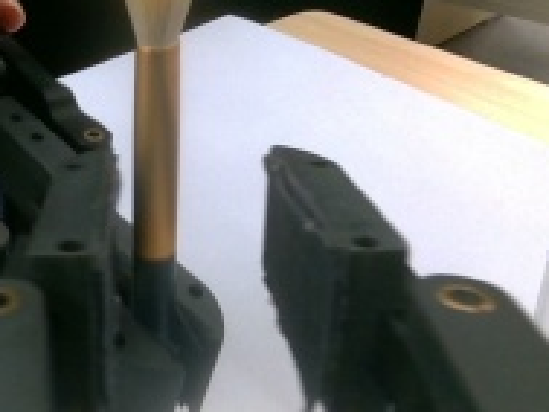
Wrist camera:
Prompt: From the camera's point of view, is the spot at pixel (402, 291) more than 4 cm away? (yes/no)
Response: Yes.

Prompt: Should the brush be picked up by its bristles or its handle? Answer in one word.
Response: Handle

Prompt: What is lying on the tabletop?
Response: A large white sheet

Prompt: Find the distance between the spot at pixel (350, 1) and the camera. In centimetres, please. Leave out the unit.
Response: 131.6

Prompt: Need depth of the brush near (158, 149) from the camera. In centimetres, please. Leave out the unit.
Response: 8.4

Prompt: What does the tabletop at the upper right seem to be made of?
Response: It seems to be made of light-colored wood.

